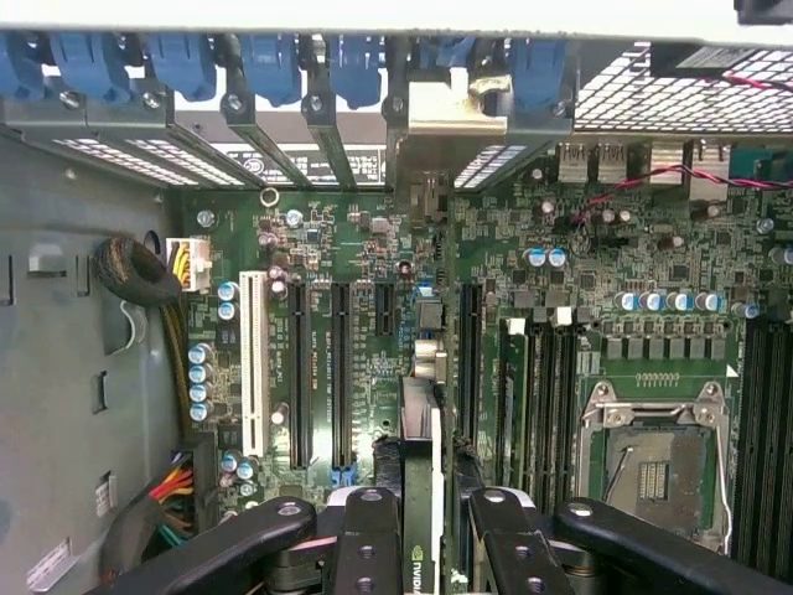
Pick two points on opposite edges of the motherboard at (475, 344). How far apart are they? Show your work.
True size ≈ 27.7 cm
Edge pixels: (188, 323), (747, 365)
Size in pixels = √((747 - 188)² + (365 - 323)²) = 561 px
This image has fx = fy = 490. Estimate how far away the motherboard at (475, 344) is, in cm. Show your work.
Distance = focal length · true size / size in pixels = 490 · 27.7 / 561 = 24.2 cm
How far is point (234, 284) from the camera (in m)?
0.23
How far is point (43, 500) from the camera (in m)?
0.15
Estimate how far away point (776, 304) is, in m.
0.23
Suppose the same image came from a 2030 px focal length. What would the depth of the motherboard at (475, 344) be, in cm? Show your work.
Distance = focal length · true size / size in pixels = 2030 · 27.7 / 561 = 100.2 cm
